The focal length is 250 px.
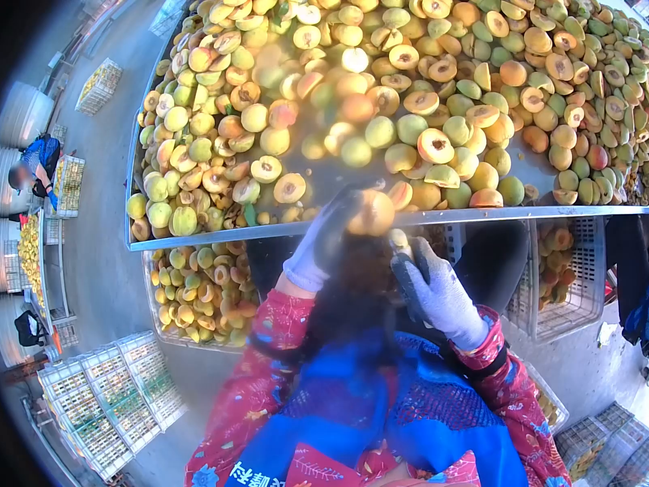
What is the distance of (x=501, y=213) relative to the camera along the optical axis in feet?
1.160

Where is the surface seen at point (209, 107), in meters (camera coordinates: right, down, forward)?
(-0.285, -0.320, 0.485)

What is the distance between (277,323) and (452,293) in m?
0.230

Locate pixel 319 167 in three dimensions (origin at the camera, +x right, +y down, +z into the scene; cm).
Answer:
(-1.2, -15.4, 49.0)

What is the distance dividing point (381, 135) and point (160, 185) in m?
0.471

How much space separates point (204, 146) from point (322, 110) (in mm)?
261

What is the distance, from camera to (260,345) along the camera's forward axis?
334 millimetres

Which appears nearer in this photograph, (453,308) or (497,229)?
(453,308)

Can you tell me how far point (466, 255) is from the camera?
1.604 feet

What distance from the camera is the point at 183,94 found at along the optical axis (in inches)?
17.40

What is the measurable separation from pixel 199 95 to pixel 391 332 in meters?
0.652

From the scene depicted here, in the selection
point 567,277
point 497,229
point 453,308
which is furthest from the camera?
point 567,277

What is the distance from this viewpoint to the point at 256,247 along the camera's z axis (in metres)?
0.541

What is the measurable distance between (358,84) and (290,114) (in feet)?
0.471

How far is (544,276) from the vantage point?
0.606 metres

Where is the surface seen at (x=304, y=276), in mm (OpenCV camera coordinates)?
(-25, 42, 314)

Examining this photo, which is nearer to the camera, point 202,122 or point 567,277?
point 202,122

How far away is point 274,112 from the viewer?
1.441 ft

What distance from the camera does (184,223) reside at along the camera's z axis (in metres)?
0.457

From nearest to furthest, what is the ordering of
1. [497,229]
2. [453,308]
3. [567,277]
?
1. [453,308]
2. [497,229]
3. [567,277]

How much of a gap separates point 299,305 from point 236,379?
0.153 meters

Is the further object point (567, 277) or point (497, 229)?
point (567, 277)

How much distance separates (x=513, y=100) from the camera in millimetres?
344
